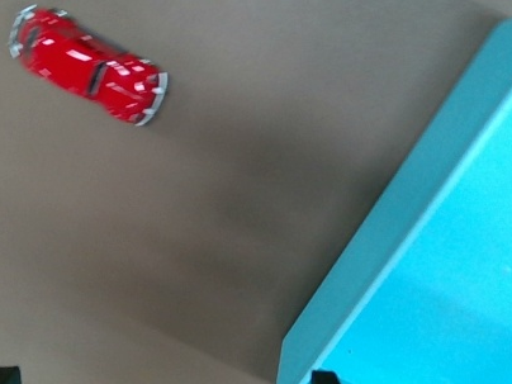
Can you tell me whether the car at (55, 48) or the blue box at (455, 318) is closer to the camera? car
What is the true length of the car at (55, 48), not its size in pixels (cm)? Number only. 12.6
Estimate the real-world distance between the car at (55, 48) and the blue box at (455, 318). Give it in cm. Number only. 36.8
